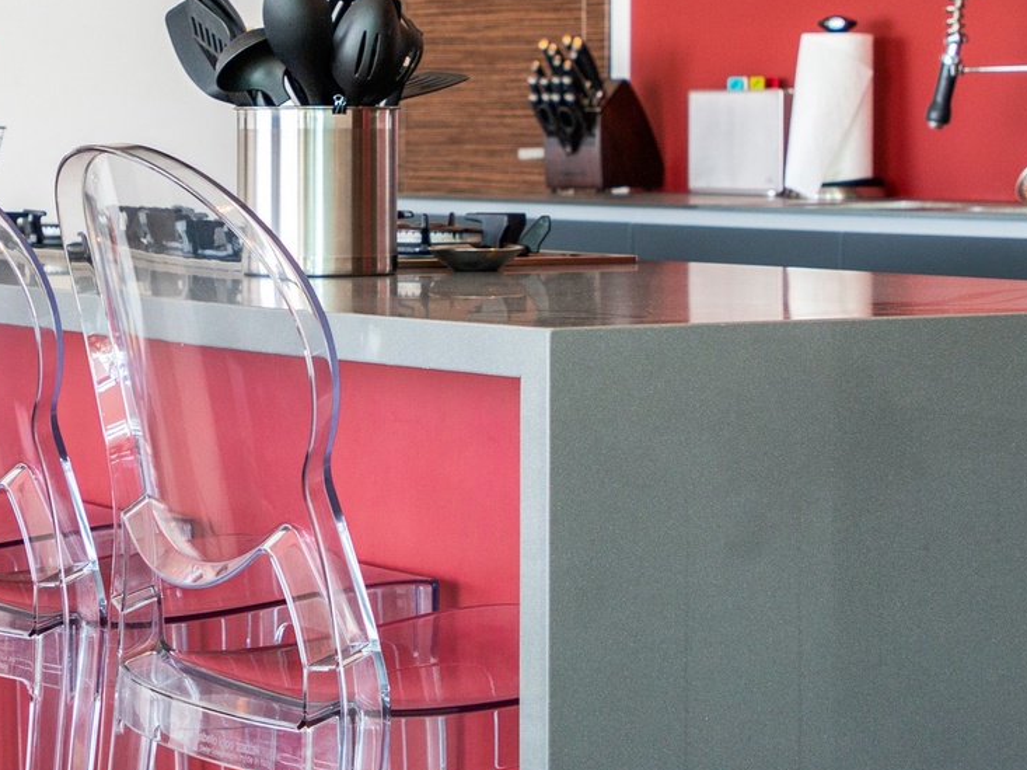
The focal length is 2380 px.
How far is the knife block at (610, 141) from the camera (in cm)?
503.1
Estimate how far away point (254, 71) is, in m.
2.596
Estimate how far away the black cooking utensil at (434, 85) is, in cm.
271.1
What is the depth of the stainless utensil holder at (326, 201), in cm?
253.5
